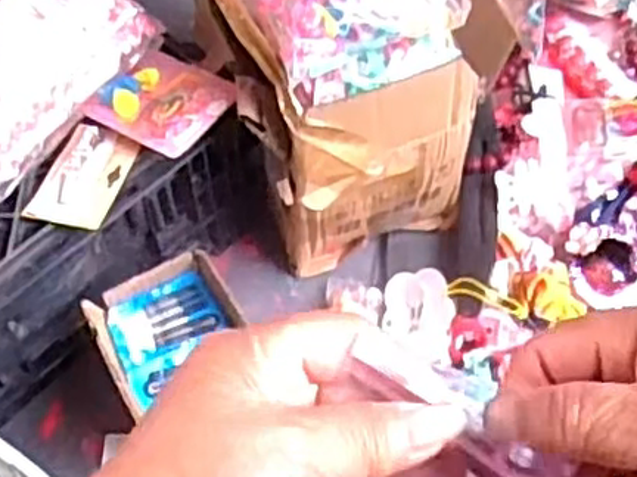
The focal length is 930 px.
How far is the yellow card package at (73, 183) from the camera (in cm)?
67.2
